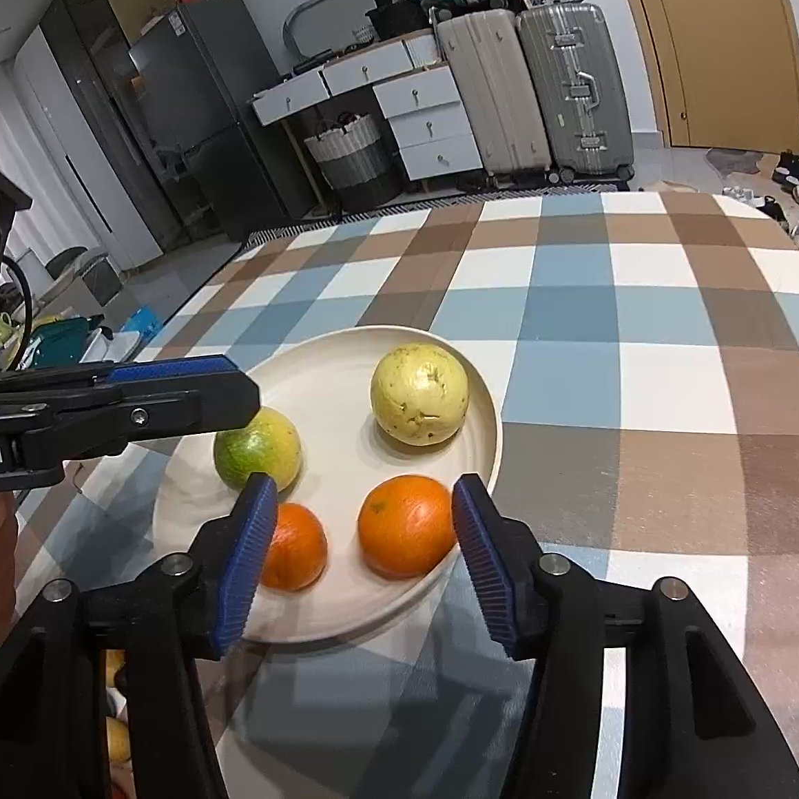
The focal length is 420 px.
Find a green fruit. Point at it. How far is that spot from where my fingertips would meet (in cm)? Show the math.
Where the fingertips would meet: at (367, 497), depth ≈ 12.9 cm
Green fruit: at (269, 445), depth ≈ 20.5 cm
Forward = object depth - fingertip depth = 20.5 - 12.9 = 7.6 cm
Right of the fingertips ≈ -4.8 cm
Down from the fingertips ≈ -0.4 cm
Total distance = sqrt(forward^2 + right^2 + down^2) = sqrt(7.6^2 + (-4.8)^2 + (-0.4)^2) = 9.0 cm
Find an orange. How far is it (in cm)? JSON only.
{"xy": [403, 527], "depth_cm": 15.1}
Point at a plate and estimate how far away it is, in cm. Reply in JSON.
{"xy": [319, 384], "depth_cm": 28.0}
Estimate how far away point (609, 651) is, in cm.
11.3
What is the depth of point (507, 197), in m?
1.509
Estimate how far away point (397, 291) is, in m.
0.351
